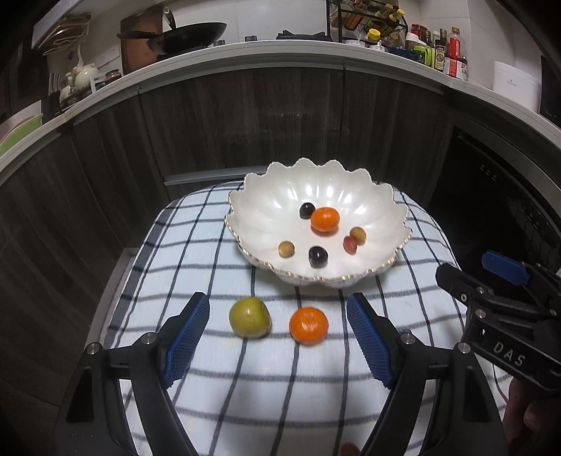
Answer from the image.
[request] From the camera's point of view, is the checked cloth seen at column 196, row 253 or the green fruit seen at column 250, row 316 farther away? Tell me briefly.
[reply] It would be the checked cloth.
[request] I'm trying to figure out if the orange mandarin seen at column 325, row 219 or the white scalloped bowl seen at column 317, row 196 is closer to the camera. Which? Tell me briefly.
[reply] I'd say the orange mandarin.
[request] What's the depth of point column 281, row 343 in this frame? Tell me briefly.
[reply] 0.232 metres or so.
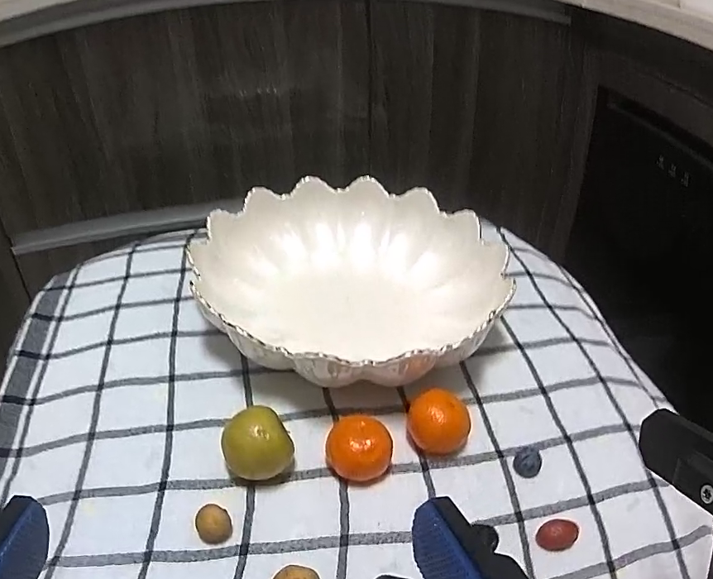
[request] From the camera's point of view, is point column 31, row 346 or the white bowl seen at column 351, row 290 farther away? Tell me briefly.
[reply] It would be the white bowl seen at column 351, row 290.
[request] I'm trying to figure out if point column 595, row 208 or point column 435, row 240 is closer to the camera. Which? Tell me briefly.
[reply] I'd say point column 435, row 240.
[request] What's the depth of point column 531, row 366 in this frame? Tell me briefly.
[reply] 0.428 metres or so.
